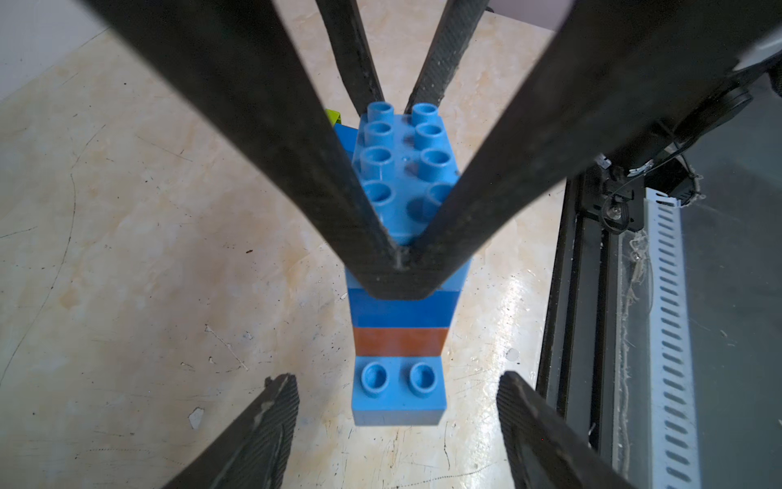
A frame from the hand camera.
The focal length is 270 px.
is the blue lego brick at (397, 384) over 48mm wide no
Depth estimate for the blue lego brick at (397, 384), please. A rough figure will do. 9cm, roughly.
